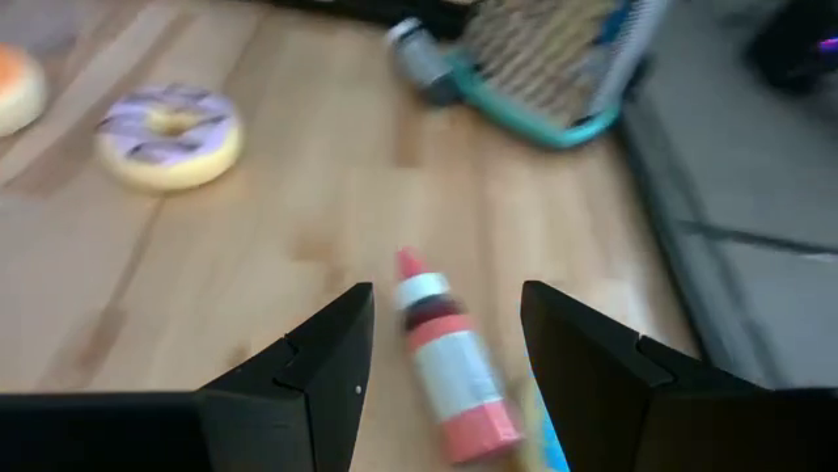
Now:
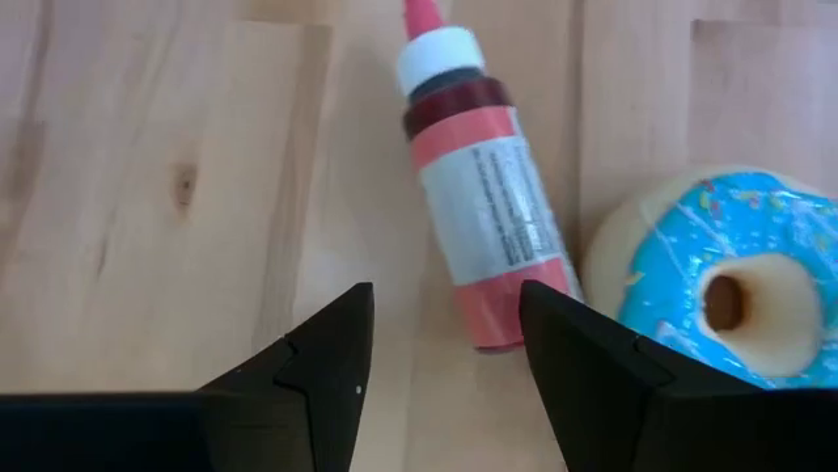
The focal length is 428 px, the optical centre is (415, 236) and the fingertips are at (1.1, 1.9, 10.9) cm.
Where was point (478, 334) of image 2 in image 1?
[455, 454]
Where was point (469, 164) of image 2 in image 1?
[445, 345]
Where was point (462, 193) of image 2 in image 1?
[442, 361]
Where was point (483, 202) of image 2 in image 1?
[455, 365]
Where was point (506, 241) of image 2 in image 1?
[471, 388]
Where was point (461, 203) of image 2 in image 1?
[442, 367]
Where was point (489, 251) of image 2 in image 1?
[462, 393]
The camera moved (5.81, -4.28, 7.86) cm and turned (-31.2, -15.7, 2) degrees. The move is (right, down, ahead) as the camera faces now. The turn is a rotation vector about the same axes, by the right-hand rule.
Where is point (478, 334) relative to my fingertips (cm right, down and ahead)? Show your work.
Match in image 1: (455, 454)
Lens distortion: small
With the camera's turn undone = (455, 454) rotated by (31.2, 15.7, -2) degrees = (574, 205)
Shift in y = 205 - 334 = -129 px
Pixels from centre = 205 - 236 = -31 px
Depth = (focal length · move down - pixels from centre · move ahead) / shift = (428 · (-4.28) - (-31) · 7.86) / (-129) = (-1831.84 - (-243.66)) / (-129) = -1588.18 / (-129) = 12.3 cm
Right of the camera = (x - centre x) · depth / focal length = (478 - 415) · 12.3 / 428 = 1.8 cm
Down from the camera = (y - centre y) · depth / focal length = (334 - 236) · 12.3 / 428 = 2.8 cm
From the fingertips = (right, down, depth) - fingertips = (1.8, 2.8, 12.3) - (1.1, 1.9, 10.9) = (0.7, 0.9, 1.4) cm
Would closing now pinch that exact spot? maybe
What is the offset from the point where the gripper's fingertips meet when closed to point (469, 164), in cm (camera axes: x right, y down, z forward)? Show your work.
Match in image 1: (445, 345)
Lens distortion: small
With the camera's turn undone = (445, 345) rotated by (31.2, 15.7, -2) degrees = (573, 100)
Shift in x = 573 - 469 = 104 px
Pixels from centre = 573 - 415 = 158 px
Depth = (focal length · move right - pixels from centre · move ahead) / shift = (428 · 5.81 - 158 · 7.86) / 104 = (2486.68 - 1241.88) / 104 = 1244.8 / 104 = 12.0 cm
Right of the camera = (x - centre x) · depth / focal length = (469 - 415) · 12.0 / 428 = 1.5 cm
Down from the camera = (y - centre y) · depth / focal length = (164 - 236) · 12.0 / 428 = -2.0 cm
From the fingertips = (right, down, depth) - fingertips = (1.5, -2.0, 12.0) - (1.1, 1.9, 10.9) = (0.4, -3.9, 1.1) cm
Would closing now pinch that exact spot? no
